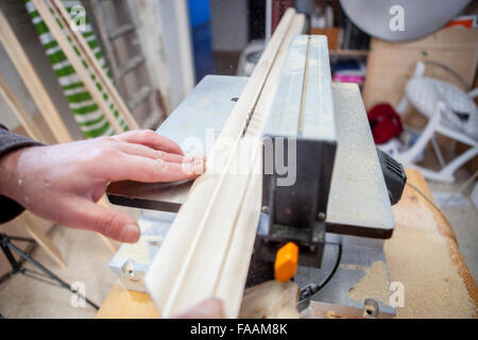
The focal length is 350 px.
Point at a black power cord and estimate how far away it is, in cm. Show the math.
Location: (318, 287)
Edge pixels: (300, 303), (341, 244)
Apparent size = √((341 − 300)² + (303 − 244)²) = 72 px
Physical size ≈ 8.6 cm
Depth = focal length × physical size / apparent size = 350 × 8.6 / 72 = 41.8 cm
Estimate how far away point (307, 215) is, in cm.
34.8
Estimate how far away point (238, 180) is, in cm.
37.3
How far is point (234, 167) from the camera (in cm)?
38.9
